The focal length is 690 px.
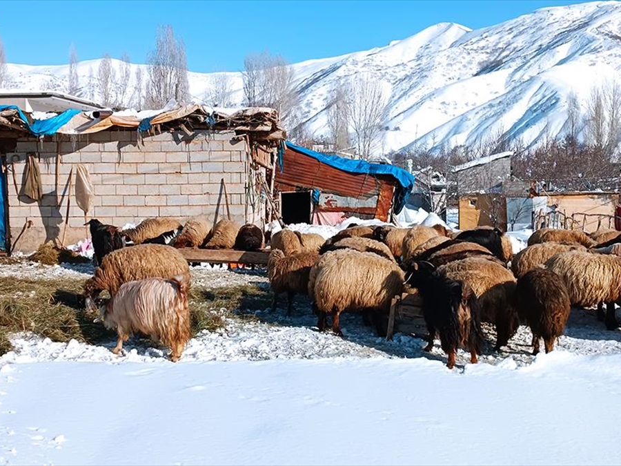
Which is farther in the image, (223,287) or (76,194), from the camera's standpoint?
(76,194)

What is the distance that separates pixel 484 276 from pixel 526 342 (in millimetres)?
938

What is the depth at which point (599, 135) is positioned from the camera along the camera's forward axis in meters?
76.1

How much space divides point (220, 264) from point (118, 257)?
4352 millimetres

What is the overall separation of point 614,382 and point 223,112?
9760 mm

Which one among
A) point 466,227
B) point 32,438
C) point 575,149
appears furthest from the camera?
point 575,149

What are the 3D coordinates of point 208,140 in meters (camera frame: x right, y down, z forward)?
(-2.07, -1.88, 14.01)

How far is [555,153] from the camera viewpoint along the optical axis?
6953 centimetres

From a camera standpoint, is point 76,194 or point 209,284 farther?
point 76,194

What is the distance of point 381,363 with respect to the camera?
258 inches

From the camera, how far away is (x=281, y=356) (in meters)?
6.99

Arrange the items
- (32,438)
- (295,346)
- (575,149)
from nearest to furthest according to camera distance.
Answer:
1. (32,438)
2. (295,346)
3. (575,149)

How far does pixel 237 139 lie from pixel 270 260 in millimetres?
5246

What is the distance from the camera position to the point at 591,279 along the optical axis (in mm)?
8118

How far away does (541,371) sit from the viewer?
6.34m

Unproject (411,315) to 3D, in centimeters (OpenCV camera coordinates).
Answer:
(113, 93, 768)

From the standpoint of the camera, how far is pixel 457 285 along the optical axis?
22.2ft

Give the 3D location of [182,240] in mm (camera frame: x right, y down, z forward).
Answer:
(-2432, 144, 13114)

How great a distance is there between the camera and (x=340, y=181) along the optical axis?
847 inches

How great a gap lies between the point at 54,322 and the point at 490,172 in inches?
1229

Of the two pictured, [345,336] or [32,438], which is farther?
[345,336]

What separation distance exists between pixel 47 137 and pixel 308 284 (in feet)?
27.7

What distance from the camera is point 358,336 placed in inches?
311
